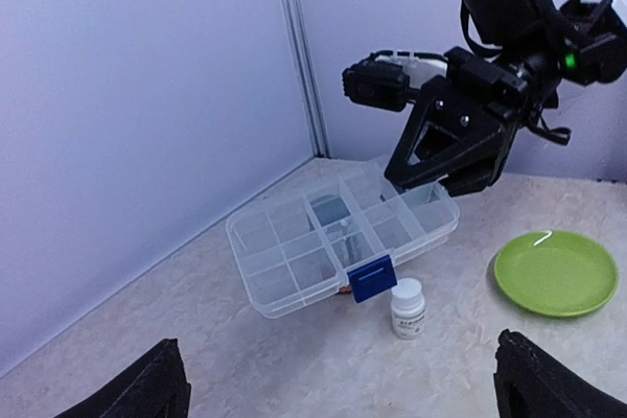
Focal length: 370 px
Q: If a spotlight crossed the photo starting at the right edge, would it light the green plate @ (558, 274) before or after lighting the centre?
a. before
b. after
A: a
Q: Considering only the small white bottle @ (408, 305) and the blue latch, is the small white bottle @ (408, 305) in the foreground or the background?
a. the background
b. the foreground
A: a
